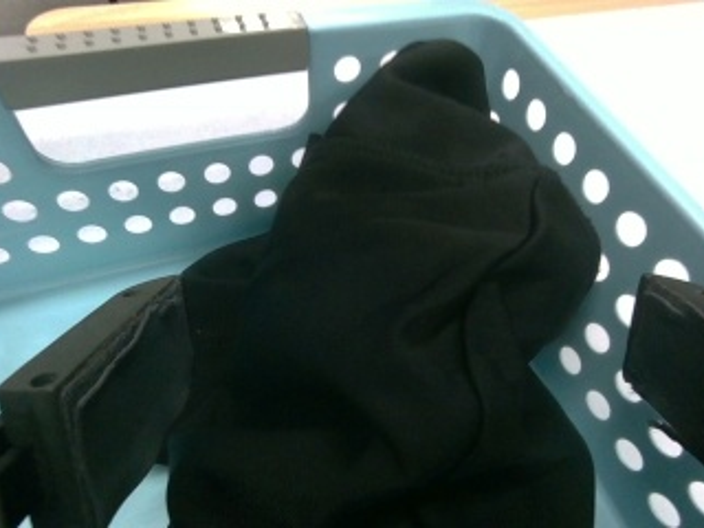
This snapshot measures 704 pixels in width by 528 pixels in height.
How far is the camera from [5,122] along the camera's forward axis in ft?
0.400

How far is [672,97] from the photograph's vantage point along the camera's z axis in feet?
0.910

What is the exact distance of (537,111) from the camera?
0.138m

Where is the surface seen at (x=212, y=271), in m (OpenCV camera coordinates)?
(-0.045, 0.002, 0.155)

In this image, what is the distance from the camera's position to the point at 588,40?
11.91 inches

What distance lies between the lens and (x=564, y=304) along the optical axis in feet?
0.329

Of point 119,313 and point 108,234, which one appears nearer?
point 119,313

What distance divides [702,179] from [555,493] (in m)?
0.218

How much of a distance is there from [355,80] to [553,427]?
11.2 centimetres

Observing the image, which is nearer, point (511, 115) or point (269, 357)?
point (269, 357)

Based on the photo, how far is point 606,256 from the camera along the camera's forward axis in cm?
12.6

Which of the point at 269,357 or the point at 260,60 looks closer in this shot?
the point at 269,357

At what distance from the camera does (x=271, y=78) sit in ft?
0.493

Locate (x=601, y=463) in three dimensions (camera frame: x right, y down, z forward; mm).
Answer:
(76, 60, 143)

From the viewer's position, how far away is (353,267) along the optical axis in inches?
3.83

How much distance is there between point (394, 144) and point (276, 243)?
38mm

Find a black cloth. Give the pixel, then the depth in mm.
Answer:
[399, 331], 85 mm

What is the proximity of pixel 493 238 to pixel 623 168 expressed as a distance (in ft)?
0.157
